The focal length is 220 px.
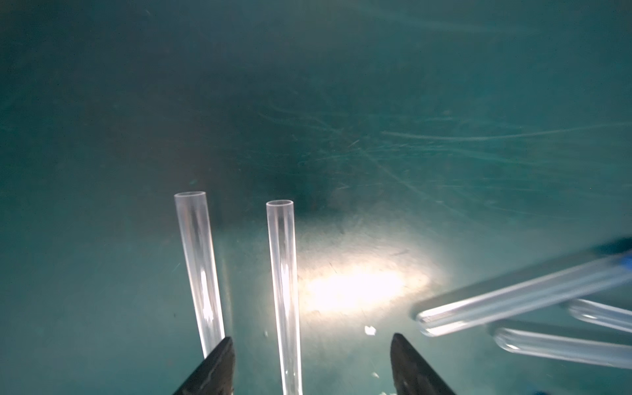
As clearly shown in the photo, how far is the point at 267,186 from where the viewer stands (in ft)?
0.426

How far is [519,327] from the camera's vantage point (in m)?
0.160

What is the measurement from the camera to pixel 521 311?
156mm

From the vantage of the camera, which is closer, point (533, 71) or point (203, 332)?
point (533, 71)

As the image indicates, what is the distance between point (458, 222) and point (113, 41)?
21.1 centimetres

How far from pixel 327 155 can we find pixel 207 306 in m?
0.122

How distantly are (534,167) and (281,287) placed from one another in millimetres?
169

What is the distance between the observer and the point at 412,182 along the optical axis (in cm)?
13.1

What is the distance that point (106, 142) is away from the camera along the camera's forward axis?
0.122 m

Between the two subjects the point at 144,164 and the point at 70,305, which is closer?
the point at 144,164

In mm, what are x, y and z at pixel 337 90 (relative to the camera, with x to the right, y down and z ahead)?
(13, -59, 118)

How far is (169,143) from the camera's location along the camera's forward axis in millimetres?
123

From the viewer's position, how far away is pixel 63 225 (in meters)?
0.133

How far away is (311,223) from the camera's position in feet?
0.447

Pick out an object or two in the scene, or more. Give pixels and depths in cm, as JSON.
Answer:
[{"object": "mat", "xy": [103, 136], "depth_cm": 12.1}]

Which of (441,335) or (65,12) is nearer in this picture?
(65,12)

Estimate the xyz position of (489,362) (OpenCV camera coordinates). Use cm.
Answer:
(13.5, 11.1, 16.8)

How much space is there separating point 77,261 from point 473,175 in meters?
0.249
